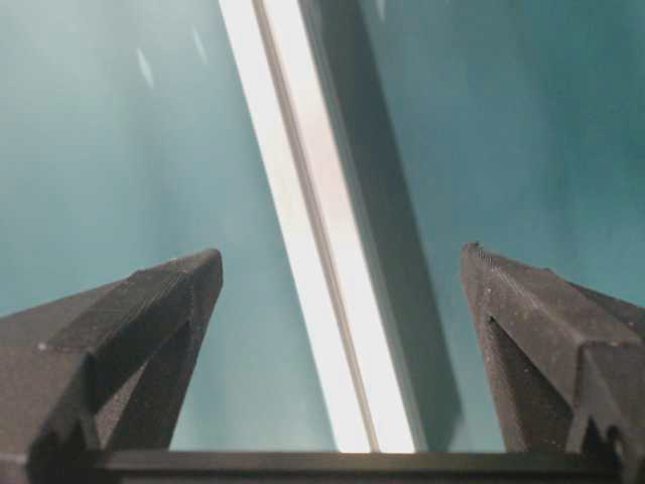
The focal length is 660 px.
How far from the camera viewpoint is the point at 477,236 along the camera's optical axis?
0.305 metres

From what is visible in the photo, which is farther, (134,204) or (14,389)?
(134,204)

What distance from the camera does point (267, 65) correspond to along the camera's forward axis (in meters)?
0.281

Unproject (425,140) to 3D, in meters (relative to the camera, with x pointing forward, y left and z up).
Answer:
(0.307, -0.050, 0.052)

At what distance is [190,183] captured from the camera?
32.6 centimetres

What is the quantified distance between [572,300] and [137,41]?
277 millimetres

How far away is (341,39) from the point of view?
310 millimetres

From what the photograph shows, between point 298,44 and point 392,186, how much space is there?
3.05 inches

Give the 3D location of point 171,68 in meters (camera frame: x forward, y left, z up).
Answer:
(0.325, 0.073, 0.091)

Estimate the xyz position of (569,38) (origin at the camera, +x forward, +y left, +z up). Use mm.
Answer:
(294, -113, 96)

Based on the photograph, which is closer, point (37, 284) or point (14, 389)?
point (14, 389)

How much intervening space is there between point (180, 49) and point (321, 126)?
8.8 centimetres

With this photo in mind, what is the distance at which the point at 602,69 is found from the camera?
29.3 cm

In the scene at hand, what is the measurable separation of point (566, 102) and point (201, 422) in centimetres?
23.4

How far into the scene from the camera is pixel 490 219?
304mm

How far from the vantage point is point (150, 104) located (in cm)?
32.8

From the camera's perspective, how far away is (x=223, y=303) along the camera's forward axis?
1.074ft

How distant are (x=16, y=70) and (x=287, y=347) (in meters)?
0.199

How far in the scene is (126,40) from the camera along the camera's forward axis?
328mm

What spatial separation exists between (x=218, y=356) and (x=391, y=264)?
99 millimetres

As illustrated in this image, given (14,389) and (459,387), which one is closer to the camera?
(14,389)
